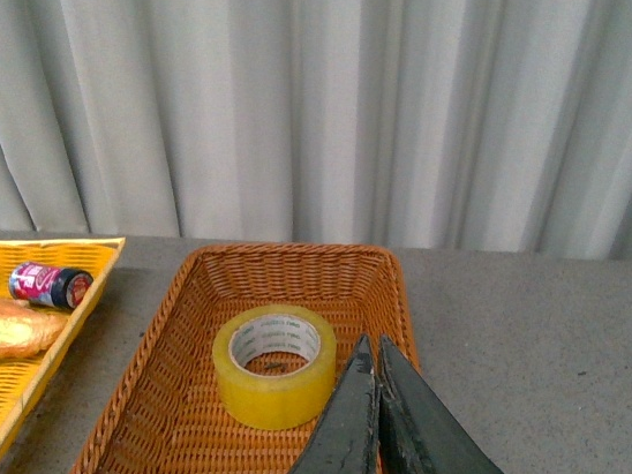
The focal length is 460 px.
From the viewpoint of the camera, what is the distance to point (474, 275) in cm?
62.4

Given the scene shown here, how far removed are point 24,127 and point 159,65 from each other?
19.8cm

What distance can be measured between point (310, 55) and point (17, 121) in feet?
1.277

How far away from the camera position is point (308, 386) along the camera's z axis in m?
0.374

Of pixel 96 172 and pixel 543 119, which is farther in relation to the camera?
pixel 96 172

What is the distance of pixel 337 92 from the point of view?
0.583 metres

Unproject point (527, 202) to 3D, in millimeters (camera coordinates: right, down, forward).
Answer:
(297, -48, 637)

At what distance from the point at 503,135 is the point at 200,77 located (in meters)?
0.407

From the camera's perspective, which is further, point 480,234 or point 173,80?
point 480,234

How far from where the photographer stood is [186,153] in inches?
25.63

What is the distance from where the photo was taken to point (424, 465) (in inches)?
2.49

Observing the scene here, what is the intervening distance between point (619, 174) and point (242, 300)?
1.693 ft

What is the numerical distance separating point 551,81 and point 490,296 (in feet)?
0.901

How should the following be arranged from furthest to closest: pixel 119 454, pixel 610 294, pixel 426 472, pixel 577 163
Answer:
pixel 577 163, pixel 610 294, pixel 119 454, pixel 426 472

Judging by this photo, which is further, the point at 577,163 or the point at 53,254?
the point at 577,163

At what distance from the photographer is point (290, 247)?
0.541m

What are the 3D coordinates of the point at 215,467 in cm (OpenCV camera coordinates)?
(-7.9, 18.2, 35.9)

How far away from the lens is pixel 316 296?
549mm

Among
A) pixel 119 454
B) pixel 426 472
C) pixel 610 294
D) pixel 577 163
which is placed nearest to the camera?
pixel 426 472

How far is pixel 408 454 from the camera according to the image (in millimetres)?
68

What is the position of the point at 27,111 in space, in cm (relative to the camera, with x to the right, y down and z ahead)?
(-37.3, -16.3, 59.7)

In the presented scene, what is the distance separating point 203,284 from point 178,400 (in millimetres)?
147

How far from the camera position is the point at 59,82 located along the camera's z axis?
60.6 cm
